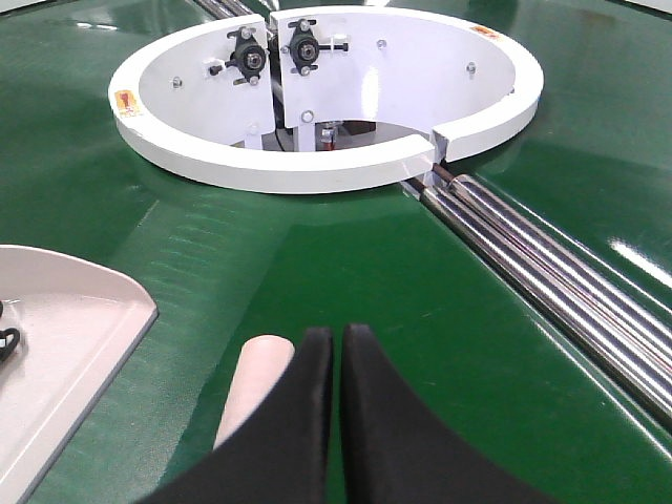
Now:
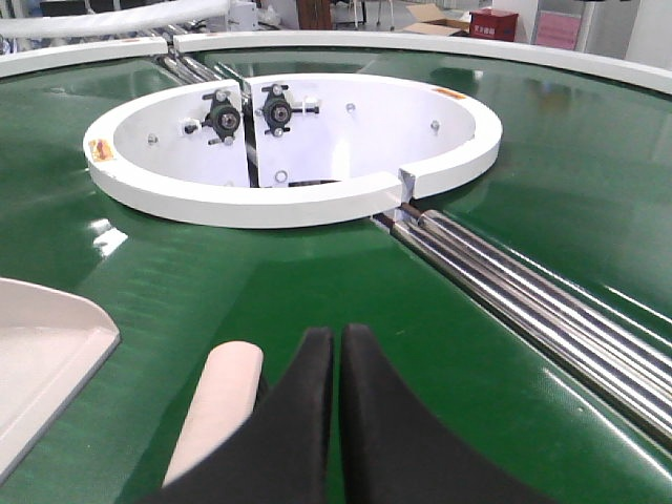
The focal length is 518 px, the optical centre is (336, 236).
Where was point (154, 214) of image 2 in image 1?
[183, 176]
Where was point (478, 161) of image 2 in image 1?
[516, 119]
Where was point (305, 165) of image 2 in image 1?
[332, 105]
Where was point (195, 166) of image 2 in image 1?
[221, 108]
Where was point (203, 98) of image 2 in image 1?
[227, 35]
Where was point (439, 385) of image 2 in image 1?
[464, 373]
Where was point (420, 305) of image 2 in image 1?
[448, 284]
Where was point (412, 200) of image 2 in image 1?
[443, 161]
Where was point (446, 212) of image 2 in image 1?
[479, 176]
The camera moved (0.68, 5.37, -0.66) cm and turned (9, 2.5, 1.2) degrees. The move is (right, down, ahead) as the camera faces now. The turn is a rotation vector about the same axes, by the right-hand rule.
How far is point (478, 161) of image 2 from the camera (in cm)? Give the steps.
Match in image 1: (516, 119)
Lens distortion: small
With the camera's turn undone = (516, 119) rotated by (-9, -2.5, -1.2) degrees = (486, 200)
Disparity in y = 200 - 161 = 39 px
Pixels from centre = 200 - 236 = -36 px
Depth = (focal length * move down - pixels from centre * move ahead) / disparity = (518 * 5.37 - (-36) * (-0.66)) / 39 = (2781.66 - 23.76) / 39 = 2757.9 / 39 = 70.7 cm
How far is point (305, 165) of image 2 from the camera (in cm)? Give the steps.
Match in image 1: (332, 105)
Lens distortion: small
With the camera's turn undone = (332, 105) rotated by (-9, -2.5, -1.2) degrees = (308, 189)
Disparity in y = 189 - 165 = 24 px
Pixels from centre = 189 - 236 = -47 px
Depth = (focal length * move down - pixels from centre * move ahead) / disparity = (518 * 5.37 - (-47) * (-0.66)) / 24 = (2781.66 - 31.02) / 24 = 2750.64 / 24 = 114.6 cm
